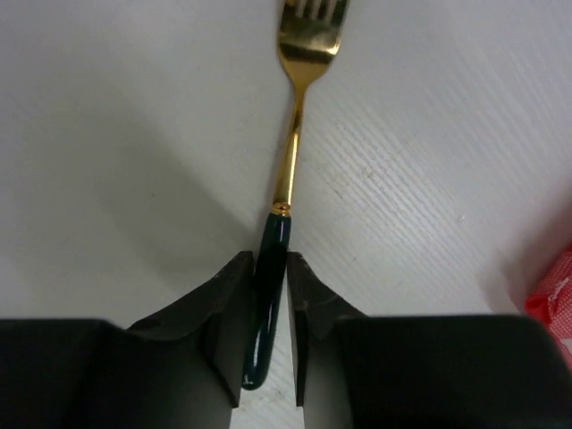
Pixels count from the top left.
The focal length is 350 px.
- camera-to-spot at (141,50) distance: 13 centimetres
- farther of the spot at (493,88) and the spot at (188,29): The spot at (493,88)
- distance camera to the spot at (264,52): 13 centimetres
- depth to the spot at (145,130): 13 centimetres
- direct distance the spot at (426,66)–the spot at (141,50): 11 centimetres
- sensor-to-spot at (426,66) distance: 14 centimetres
